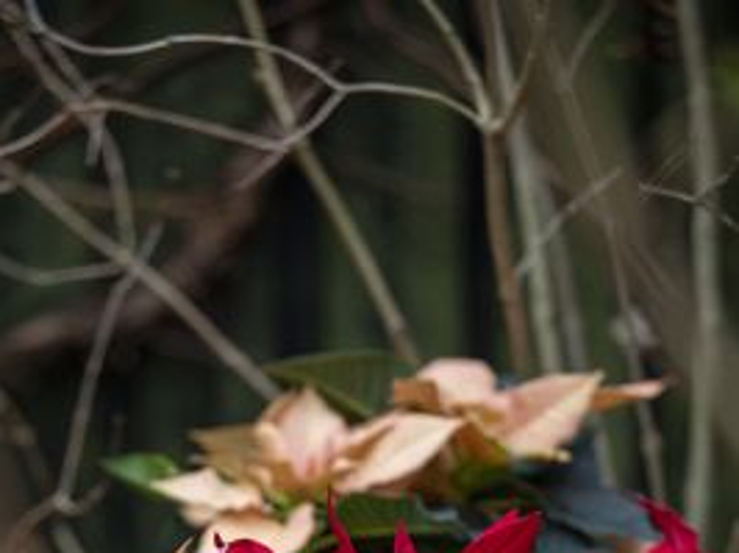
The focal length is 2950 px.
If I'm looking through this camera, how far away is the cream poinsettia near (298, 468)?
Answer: 1.72 meters.
